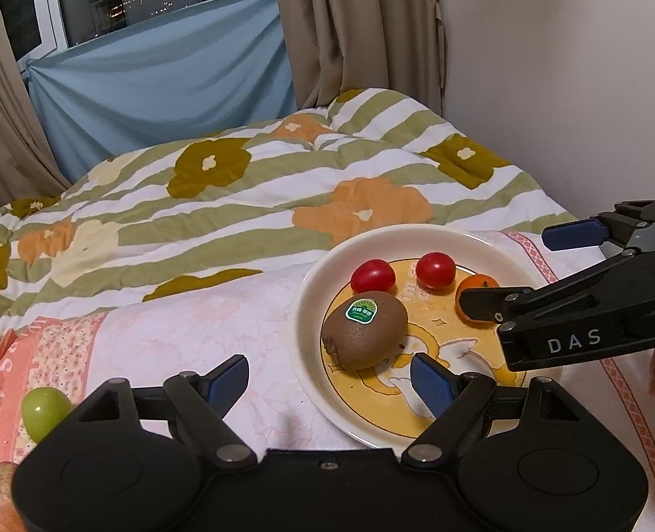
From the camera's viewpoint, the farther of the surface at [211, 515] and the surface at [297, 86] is the surface at [297, 86].
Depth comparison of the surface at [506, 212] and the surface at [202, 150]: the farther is the surface at [202, 150].
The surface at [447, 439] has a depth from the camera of 6 cm.
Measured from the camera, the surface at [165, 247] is 66 cm away.
